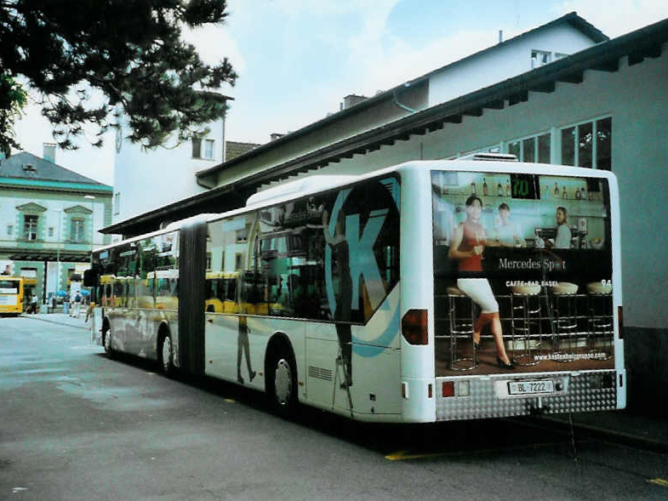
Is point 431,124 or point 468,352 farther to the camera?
point 431,124

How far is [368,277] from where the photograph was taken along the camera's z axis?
7929 millimetres

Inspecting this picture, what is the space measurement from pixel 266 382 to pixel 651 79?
6.37 meters

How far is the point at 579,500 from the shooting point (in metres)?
5.98

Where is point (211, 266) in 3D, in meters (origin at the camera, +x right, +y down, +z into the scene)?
(-1.91, 0.25, 12.74)

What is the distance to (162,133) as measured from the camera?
1068cm

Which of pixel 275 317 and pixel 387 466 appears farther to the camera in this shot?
pixel 275 317

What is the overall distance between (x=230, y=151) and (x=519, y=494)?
1239 inches

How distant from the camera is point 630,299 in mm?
10937

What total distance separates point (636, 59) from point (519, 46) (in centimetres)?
1316

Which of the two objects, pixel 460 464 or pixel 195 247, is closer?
pixel 460 464

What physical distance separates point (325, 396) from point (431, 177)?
2.80 meters

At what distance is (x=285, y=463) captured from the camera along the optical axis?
7329mm

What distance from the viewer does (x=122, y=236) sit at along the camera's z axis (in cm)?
4002

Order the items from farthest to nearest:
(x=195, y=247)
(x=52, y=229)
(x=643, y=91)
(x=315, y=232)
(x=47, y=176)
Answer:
(x=52, y=229), (x=47, y=176), (x=195, y=247), (x=643, y=91), (x=315, y=232)

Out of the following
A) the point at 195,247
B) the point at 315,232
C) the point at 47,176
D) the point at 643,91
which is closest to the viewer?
the point at 315,232

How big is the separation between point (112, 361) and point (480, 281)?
43.3ft

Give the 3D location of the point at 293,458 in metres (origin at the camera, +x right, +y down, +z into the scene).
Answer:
(-0.38, 1.92, 7.58)

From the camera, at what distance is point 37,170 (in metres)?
20.9

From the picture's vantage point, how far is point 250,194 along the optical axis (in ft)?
83.1

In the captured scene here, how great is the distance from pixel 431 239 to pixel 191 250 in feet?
23.6

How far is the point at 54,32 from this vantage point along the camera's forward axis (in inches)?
363

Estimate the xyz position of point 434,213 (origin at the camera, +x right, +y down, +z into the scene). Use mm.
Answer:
(904, -329, 7369)
